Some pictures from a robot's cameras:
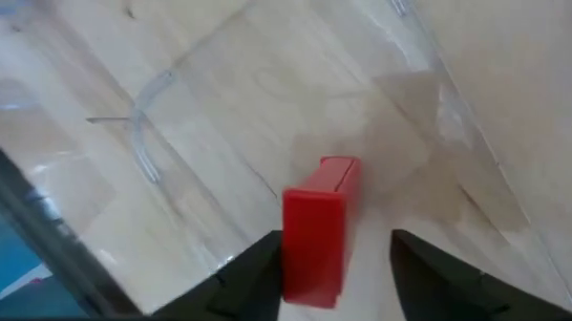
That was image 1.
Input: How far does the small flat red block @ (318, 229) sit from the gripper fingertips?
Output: 2.0 centimetres
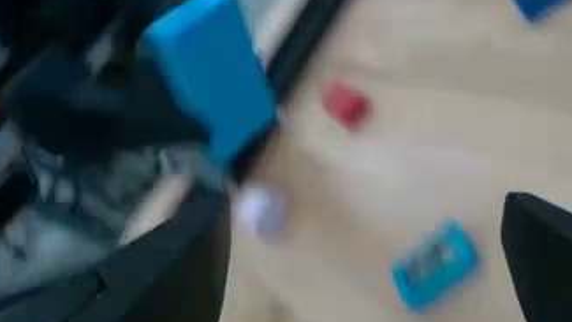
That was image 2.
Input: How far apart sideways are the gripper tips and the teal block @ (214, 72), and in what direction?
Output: left by 5.1 centimetres
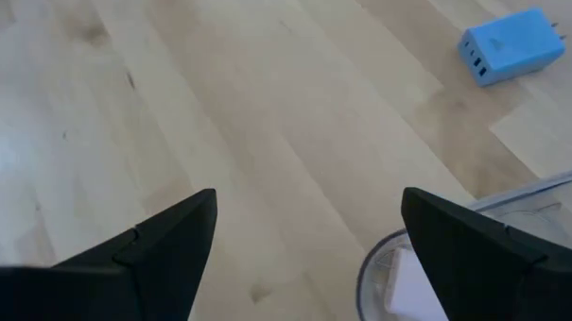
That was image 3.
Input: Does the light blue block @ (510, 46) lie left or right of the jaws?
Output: right
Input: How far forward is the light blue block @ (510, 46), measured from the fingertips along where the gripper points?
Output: 15.7 centimetres
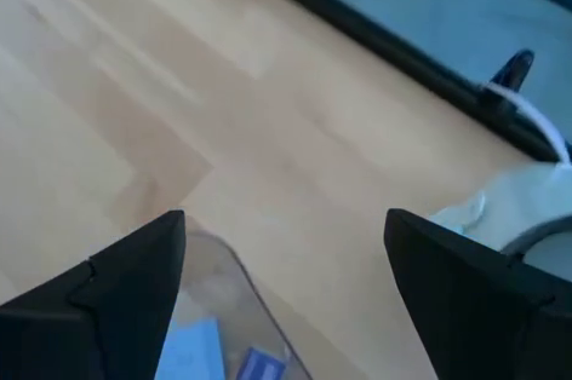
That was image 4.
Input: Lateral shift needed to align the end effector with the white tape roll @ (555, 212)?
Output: right by 12.9 centimetres
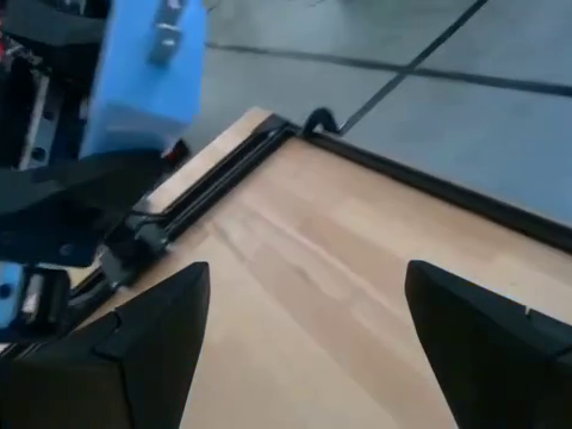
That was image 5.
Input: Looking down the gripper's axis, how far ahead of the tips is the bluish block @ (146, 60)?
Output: 2.5 centimetres
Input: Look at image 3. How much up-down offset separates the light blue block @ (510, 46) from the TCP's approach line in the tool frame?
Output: up by 4.8 centimetres
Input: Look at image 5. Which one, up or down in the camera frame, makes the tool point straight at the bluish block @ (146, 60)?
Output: up
